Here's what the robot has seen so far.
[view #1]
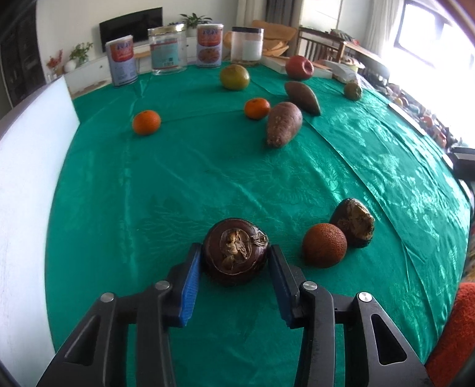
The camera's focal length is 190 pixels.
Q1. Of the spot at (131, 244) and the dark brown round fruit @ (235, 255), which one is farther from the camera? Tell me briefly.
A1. My answer is the spot at (131, 244).

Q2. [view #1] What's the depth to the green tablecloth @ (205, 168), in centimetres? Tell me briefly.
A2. I'd say 17.7 centimetres.

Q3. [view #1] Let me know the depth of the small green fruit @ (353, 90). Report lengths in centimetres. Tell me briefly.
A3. Estimated at 34.6 centimetres.

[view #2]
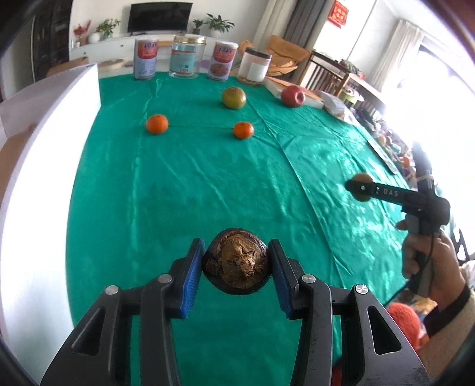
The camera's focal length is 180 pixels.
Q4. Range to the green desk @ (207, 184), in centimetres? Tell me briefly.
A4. Looks like 22.9 centimetres.

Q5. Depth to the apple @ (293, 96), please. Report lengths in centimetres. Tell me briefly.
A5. Around 42.3 centimetres.

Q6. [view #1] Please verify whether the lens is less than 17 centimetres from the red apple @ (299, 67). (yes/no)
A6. No

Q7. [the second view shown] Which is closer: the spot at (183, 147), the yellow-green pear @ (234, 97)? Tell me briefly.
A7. The spot at (183, 147) is nearer.

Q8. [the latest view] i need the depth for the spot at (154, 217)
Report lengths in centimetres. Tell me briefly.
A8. The depth is 18.4 centimetres.

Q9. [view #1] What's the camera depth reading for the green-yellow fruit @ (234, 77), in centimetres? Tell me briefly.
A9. I'd say 27.6 centimetres.

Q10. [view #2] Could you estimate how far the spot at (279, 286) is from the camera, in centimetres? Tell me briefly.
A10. Maybe 8.3 centimetres.

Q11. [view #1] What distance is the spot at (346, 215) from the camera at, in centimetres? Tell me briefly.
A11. Looks like 12.9 centimetres.

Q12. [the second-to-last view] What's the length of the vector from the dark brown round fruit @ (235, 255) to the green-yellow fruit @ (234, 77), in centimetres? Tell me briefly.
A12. 28.7 centimetres or so.

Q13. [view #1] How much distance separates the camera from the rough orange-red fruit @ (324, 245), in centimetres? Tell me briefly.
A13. It's about 11.1 centimetres away.

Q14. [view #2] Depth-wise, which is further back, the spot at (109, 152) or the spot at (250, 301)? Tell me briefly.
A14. The spot at (109, 152) is the more distant one.

